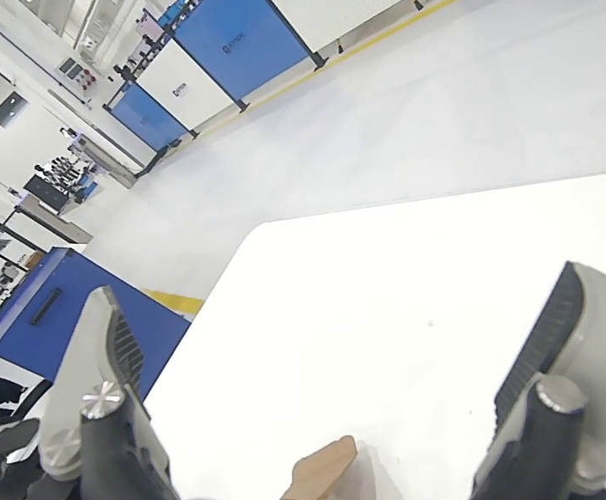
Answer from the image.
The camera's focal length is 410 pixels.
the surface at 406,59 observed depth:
2.61 m
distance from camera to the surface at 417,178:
1.73 m
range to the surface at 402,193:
1.73 m
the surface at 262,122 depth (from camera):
3.87 m
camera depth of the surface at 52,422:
0.08 m
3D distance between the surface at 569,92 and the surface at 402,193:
0.68 m
